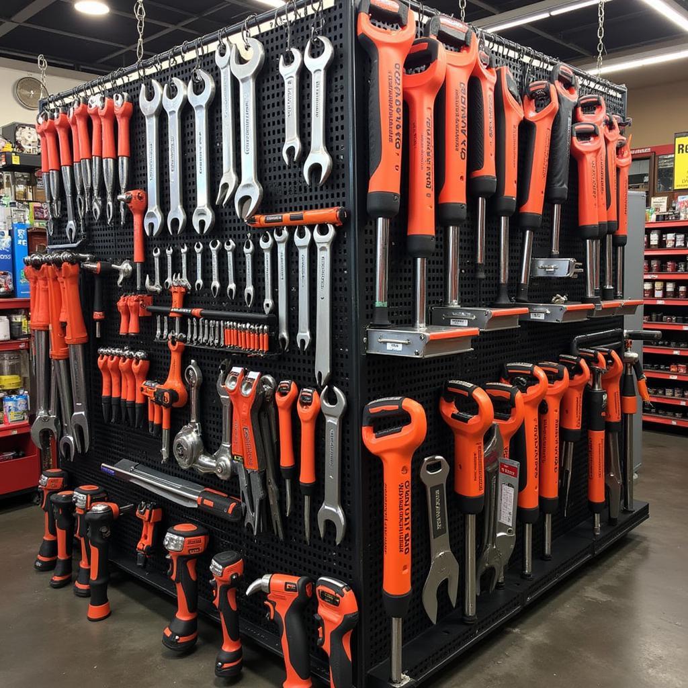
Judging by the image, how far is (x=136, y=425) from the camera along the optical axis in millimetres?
2854

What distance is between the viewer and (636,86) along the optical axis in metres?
9.14

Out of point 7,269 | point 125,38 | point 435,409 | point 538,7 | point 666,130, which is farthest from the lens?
point 666,130

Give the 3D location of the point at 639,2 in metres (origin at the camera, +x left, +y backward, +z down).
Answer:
(-2.93, -6.28, -3.38)

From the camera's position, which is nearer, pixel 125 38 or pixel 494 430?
pixel 494 430

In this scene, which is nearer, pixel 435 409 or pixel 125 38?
pixel 435 409

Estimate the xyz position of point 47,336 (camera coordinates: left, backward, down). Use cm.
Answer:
(149, -319, -4)

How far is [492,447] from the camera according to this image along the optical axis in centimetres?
238

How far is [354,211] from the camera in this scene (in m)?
1.92

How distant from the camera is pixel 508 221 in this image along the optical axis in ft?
8.06

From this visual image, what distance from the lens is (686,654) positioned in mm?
2377

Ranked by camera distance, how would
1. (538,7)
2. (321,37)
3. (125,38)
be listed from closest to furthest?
(321,37), (538,7), (125,38)

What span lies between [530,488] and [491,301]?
2.57 ft

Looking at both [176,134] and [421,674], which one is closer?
[421,674]

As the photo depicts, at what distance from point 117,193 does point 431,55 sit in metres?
1.58

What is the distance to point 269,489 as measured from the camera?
7.33 feet

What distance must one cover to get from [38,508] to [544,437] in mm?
3123

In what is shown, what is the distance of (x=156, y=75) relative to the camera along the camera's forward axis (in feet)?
8.56

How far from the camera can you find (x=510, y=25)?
6180mm

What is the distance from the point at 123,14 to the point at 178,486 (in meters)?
5.74

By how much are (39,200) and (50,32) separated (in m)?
3.69

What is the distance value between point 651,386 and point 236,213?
5.22 metres

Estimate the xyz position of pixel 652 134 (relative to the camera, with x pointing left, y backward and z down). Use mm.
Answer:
(-4456, -9172, -3037)
